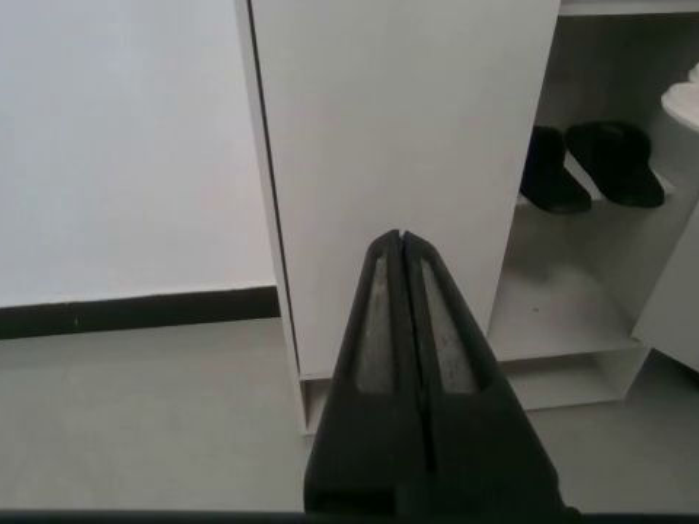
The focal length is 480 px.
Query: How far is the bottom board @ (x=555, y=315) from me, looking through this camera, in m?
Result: About 0.662 m
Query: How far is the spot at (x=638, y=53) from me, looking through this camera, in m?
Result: About 0.592 m
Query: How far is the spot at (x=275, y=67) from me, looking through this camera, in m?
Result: About 0.345 m
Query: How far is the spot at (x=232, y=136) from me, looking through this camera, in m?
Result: About 0.648 m
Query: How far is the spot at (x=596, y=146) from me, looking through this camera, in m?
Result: About 0.602 m
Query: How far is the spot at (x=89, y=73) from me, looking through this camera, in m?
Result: About 0.587 m
